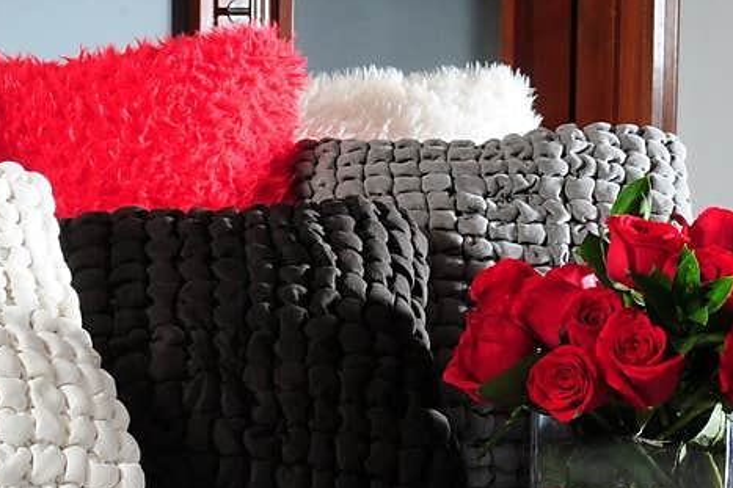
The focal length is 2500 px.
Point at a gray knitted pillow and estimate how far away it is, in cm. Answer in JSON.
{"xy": [495, 225], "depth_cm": 267.5}
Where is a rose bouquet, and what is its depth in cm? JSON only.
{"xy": [658, 389], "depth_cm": 227.8}
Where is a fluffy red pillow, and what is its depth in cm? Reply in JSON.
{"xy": [145, 121], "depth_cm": 271.6}
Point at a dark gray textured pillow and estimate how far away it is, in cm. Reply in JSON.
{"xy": [275, 374], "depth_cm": 243.6}
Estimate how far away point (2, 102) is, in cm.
274.2
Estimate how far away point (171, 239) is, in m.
2.506
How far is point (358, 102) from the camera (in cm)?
294.4
